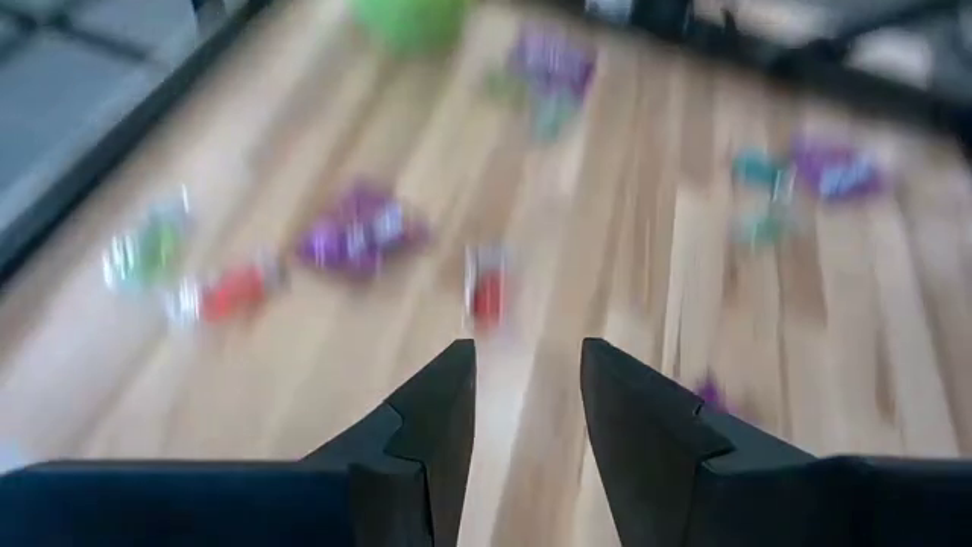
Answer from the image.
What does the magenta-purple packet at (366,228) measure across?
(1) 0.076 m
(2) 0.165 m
(1)
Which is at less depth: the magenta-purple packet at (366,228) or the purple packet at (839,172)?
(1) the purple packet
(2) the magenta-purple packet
(2)
